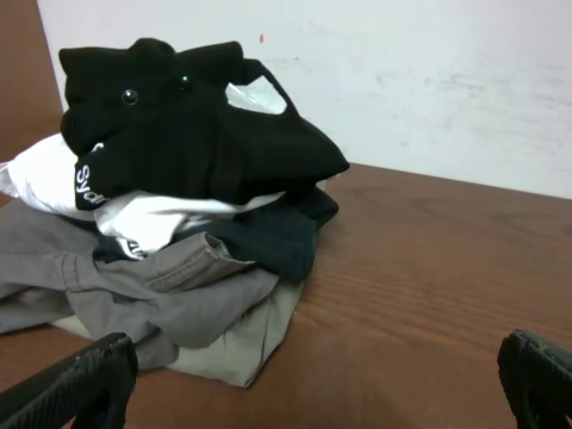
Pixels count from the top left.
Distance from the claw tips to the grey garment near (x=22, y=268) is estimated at 0.241 meters.
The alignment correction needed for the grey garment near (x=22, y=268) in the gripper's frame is 0.190 meters to the left and 0.067 meters down.
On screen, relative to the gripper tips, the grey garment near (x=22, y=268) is higher.
